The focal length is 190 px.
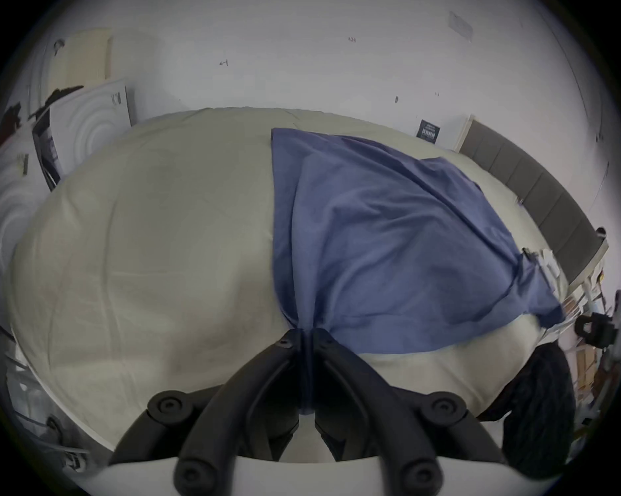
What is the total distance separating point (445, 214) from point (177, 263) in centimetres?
38.0

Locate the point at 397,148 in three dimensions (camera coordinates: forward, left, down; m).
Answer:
(0.496, -0.274, -0.312)

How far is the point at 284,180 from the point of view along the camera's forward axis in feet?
0.820

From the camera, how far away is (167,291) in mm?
131

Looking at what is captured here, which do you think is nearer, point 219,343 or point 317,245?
point 219,343

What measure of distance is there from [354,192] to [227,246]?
178 mm

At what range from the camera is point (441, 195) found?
0.978ft

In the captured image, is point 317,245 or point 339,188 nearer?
point 317,245

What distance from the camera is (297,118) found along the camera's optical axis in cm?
57.8

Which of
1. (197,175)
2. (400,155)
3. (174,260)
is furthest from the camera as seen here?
(400,155)

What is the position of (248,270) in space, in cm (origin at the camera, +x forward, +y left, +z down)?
(16.1, 5.5, 2.0)

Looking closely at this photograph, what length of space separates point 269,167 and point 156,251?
20.2 cm

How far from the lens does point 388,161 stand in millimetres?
334

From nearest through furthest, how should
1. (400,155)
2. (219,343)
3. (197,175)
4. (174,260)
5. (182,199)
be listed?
(219,343)
(174,260)
(182,199)
(197,175)
(400,155)

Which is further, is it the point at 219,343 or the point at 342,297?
the point at 342,297

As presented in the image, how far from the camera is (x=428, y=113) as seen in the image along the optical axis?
0.858 metres

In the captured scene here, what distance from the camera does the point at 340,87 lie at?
76.9cm

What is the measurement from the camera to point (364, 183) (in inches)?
10.65

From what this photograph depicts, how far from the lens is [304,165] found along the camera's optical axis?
0.264m

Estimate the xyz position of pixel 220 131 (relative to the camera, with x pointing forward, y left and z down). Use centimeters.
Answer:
(39.4, 23.4, -30.5)

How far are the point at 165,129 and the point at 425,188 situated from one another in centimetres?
78.1

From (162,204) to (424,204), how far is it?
1.267ft

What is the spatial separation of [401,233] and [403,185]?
12.0cm
